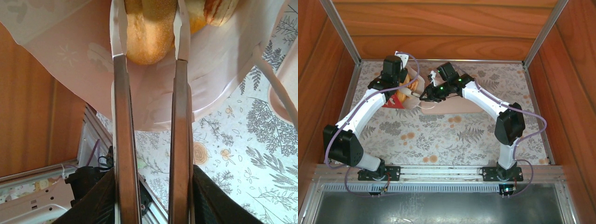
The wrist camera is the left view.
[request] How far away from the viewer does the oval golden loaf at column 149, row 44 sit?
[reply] 150 mm.
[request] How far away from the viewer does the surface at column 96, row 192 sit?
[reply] 65 mm.
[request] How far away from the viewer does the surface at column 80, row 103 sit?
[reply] 654 mm.
